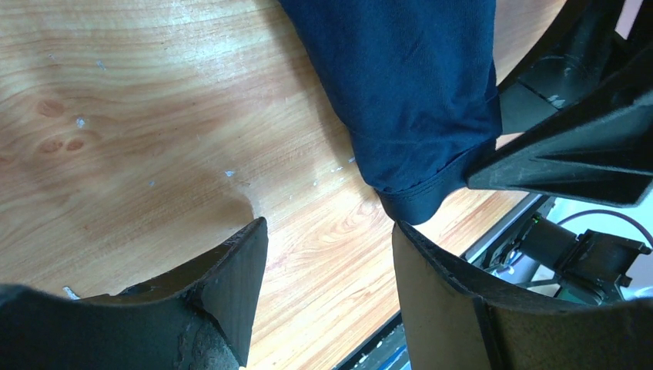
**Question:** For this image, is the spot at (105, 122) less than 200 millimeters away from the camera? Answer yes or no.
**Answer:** yes

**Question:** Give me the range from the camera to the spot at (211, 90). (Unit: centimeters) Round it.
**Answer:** 11 centimeters

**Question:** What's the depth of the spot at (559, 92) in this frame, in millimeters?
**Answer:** 191 millimeters

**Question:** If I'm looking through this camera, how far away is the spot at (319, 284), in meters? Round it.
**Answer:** 0.21 meters

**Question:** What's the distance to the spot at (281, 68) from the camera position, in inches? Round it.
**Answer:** 5 inches

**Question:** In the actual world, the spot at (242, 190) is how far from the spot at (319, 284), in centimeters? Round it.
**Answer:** 10 centimeters

